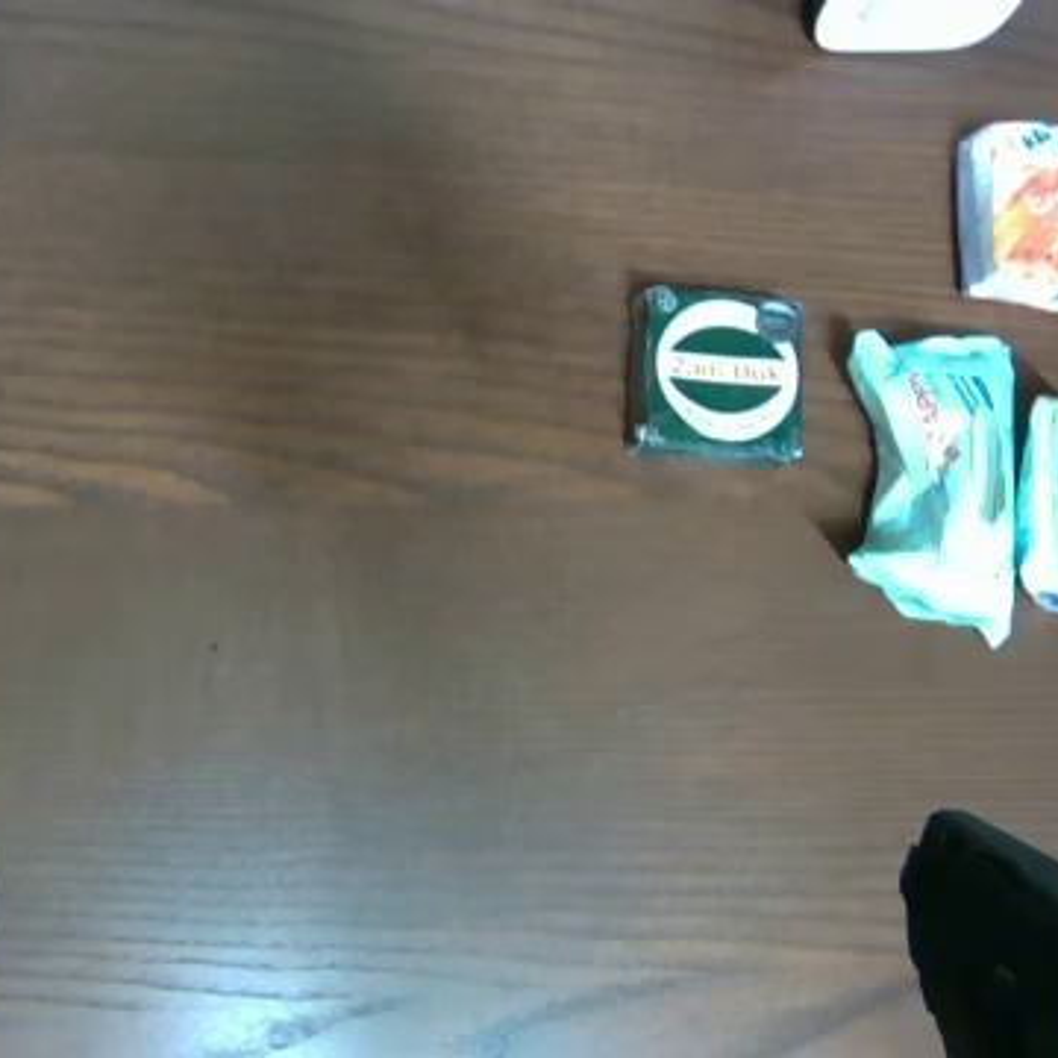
* **the dark green ointment box @ [712, 339] physical width:** 7 centimetres
* **the orange-and-white packet @ [1033, 166] camera depth:** 39 centimetres
* **the dark green ointment box @ [712, 339] camera distance:** 37 centimetres
* **3D distance between the orange-and-white packet @ [1033, 166] and the dark green ointment box @ [712, 339]:** 16 centimetres
